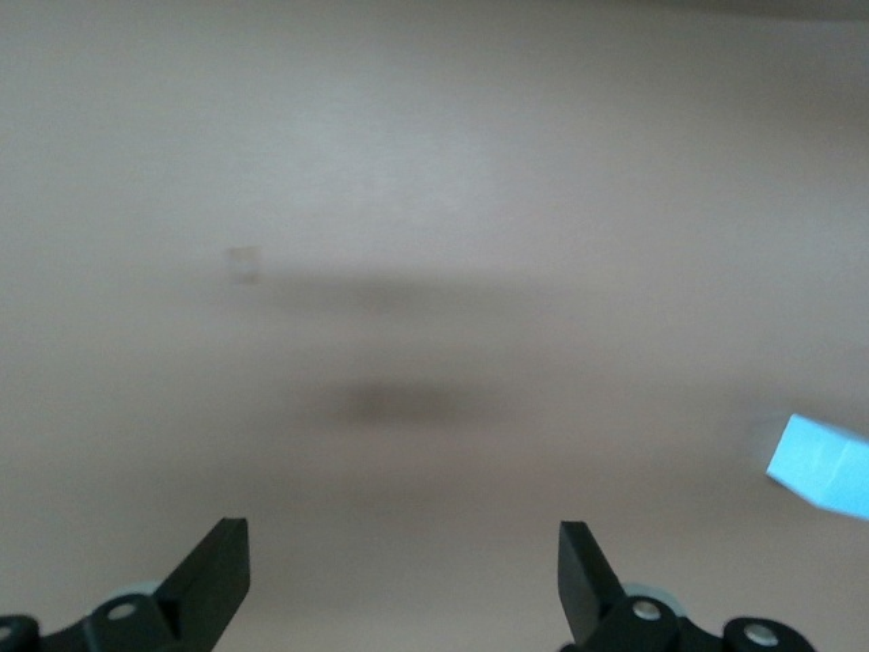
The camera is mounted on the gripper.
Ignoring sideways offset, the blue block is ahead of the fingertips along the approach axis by 11 in.
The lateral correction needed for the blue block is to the right.
